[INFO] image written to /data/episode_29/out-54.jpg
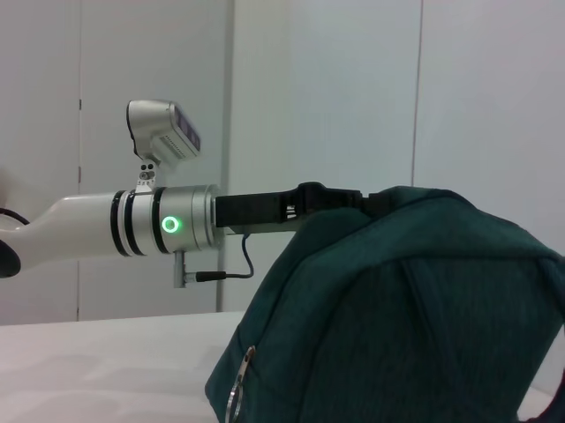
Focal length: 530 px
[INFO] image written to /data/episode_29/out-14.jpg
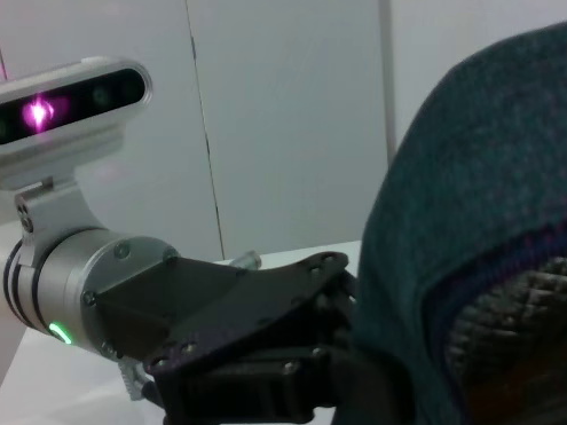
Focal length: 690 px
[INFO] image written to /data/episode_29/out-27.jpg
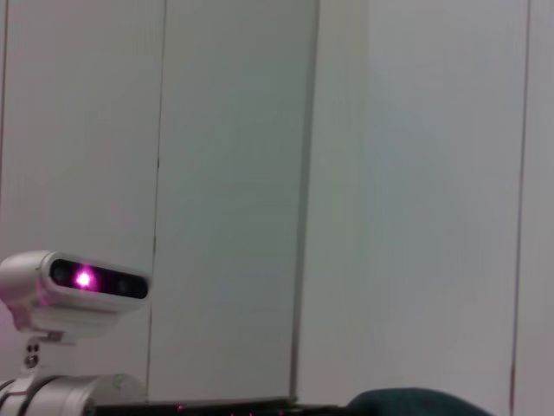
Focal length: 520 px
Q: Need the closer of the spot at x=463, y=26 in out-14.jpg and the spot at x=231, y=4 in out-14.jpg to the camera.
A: The spot at x=463, y=26 in out-14.jpg
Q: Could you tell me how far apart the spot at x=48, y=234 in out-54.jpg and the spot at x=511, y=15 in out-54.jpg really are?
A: Roughly 0.50 m
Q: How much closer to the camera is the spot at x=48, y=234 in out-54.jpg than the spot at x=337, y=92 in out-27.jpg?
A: 0.57 m
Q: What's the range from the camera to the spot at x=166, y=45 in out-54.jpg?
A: Roughly 1.31 m
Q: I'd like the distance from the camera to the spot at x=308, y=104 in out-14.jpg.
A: Roughly 1.35 m
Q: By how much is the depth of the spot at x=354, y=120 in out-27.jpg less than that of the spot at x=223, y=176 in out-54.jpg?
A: 0.47 m
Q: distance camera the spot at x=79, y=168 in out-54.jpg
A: Roughly 1.30 m
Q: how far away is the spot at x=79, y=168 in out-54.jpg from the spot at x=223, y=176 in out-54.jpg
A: Roughly 0.35 m
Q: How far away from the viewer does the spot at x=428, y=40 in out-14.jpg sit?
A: Roughly 1.11 m
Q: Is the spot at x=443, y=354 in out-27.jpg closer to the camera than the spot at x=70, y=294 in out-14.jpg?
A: Nope
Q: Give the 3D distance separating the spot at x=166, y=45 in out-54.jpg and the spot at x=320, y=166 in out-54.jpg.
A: Roughly 0.61 m
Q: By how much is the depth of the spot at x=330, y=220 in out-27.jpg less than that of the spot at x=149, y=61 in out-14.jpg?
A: 0.23 m
